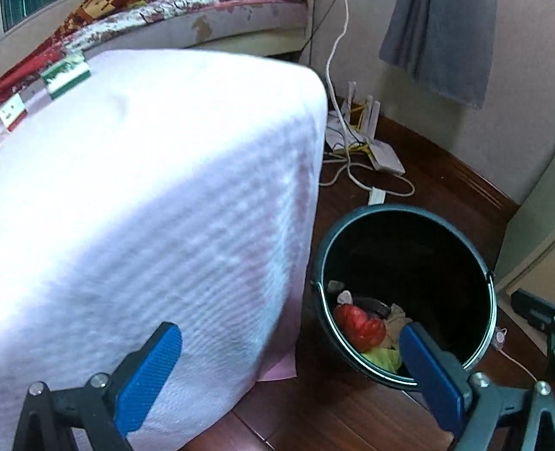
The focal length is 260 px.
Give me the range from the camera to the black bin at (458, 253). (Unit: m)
0.312 m from the camera.

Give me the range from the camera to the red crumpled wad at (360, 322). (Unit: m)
0.396 m from the camera.

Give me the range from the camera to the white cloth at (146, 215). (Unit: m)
0.090 m from the camera.

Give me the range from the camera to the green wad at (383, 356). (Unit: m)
0.386 m from the camera.

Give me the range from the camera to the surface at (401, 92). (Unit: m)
0.738 m from the camera.

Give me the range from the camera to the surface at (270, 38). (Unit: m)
0.718 m from the camera.

